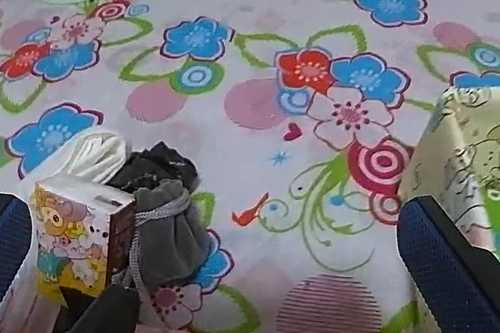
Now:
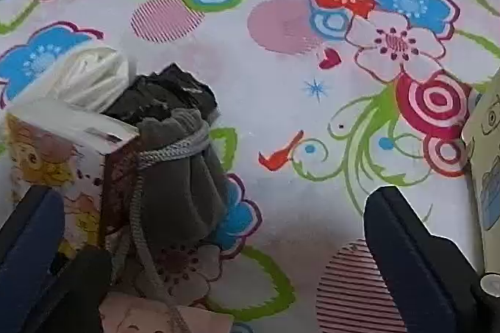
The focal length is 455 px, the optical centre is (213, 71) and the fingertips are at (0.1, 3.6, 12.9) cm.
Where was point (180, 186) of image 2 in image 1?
[167, 238]
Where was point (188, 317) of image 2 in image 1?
out of view
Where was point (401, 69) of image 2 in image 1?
[353, 137]
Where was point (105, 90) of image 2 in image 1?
[108, 166]
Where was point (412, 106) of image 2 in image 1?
[361, 168]
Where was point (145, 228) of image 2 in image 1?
[141, 270]
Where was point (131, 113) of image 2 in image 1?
[129, 184]
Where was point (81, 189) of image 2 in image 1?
[93, 240]
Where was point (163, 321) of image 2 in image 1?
out of view
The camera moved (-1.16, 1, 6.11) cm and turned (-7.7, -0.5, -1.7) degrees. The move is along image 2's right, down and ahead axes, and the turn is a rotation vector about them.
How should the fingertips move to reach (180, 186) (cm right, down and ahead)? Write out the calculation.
Match in image 1: (167, 238)
Lens distortion: too large to triangulate
Estimated depth ≈ 17.3 cm
Right of the camera = (x - centre x) * depth / focal length = (180 - 213) * 17.3 / 455 = -1.3 cm
Down from the camera = (y - centre y) * depth / focal length = (186 - 71) * 17.3 / 455 = 4.4 cm
From the fingertips = (right, down, depth) - fingertips = (-1.3, 4.4, 17.3) - (0.1, 3.6, 12.9) = (-1.4, 0.8, 4.4) cm
Is that point where the fingertips would close? no
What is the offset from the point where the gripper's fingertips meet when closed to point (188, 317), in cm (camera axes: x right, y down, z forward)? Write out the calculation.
Match in image 1: out of view, so can't triangulate
Estimated depth ≈ 16.8 cm
Right of the camera ≈ -1.0 cm
Down from the camera ≈ 10.2 cm
From the fingertips = (right, down, depth) - fingertips = (-1.0, 10.2, 16.8) - (0.1, 3.6, 12.9) = (-1.1, 6.6, 3.9) cm
Is that point where the fingertips would close? no
